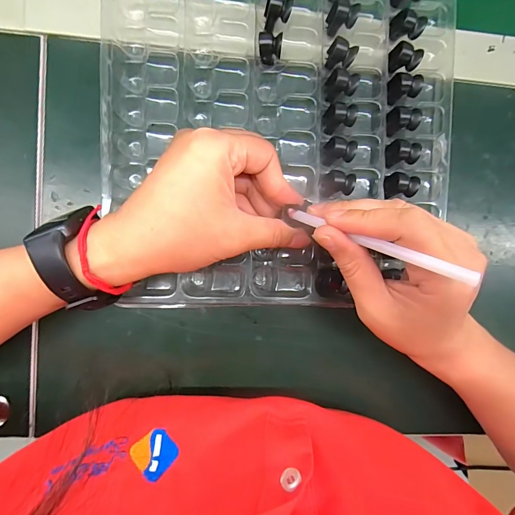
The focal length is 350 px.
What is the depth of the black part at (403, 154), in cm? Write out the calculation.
Opposite edges: (384, 153), (421, 153)
Physical size ≈ 2.7 cm
Size in pixels = 421 − 384 = 37 px
Distance from the camera = focal length × physical size ÷ size in pixels = 350 × 2.7 ÷ 37 = 25.5 cm
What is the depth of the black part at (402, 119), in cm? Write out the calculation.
Opposite edges: (386, 121), (421, 121)
Physical size ≈ 2.7 cm
Size in pixels = 421 − 386 = 35 px
Distance from the camera = focal length × physical size ÷ size in pixels = 350 × 2.7 ÷ 35 = 27.0 cm
